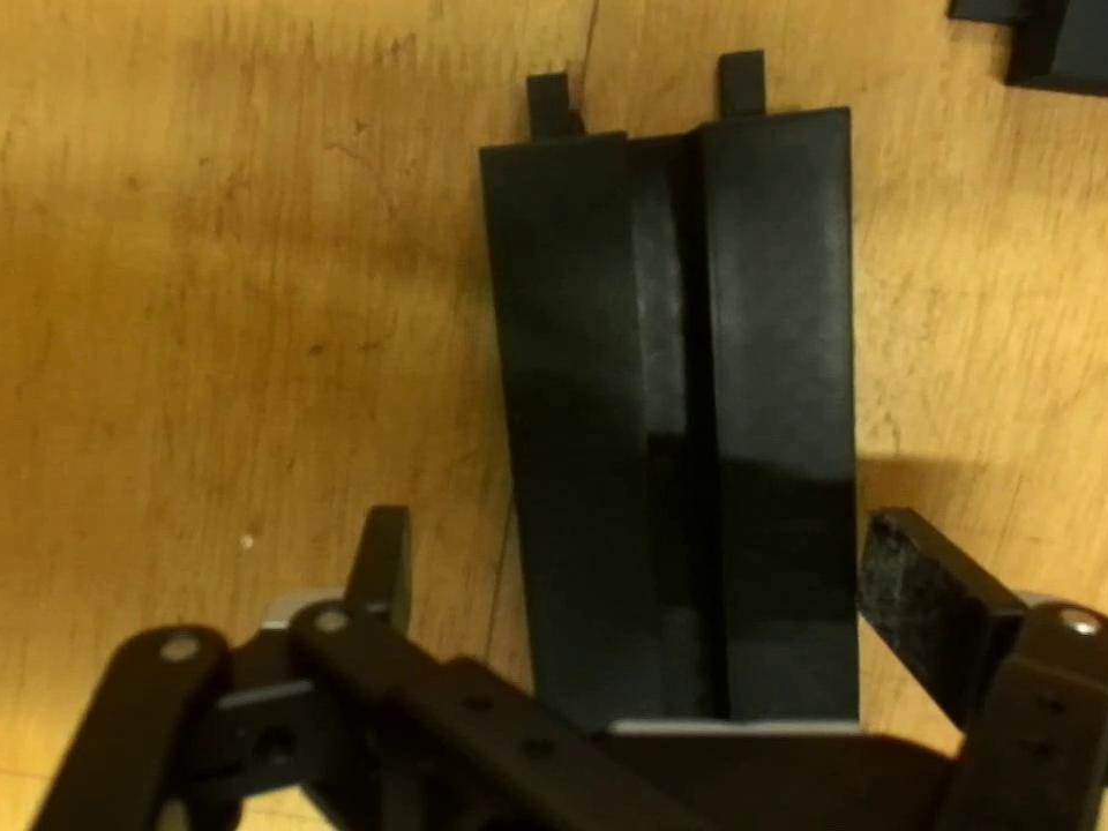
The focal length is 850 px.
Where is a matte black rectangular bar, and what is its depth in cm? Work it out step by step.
Location: (776, 159)
Opposite edges: (716, 416), (851, 414)
Size in pixels = √((851 − 716)² + (416 − 414)²) = 135 px
Actual size ≈ 2.3 cm
Distance from the camera = focal length × actual size ÷ size in pixels = 850 × 2.3 ÷ 135 = 14.5 cm
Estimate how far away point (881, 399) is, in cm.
16.9
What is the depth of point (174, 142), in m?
0.164
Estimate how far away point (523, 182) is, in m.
0.147
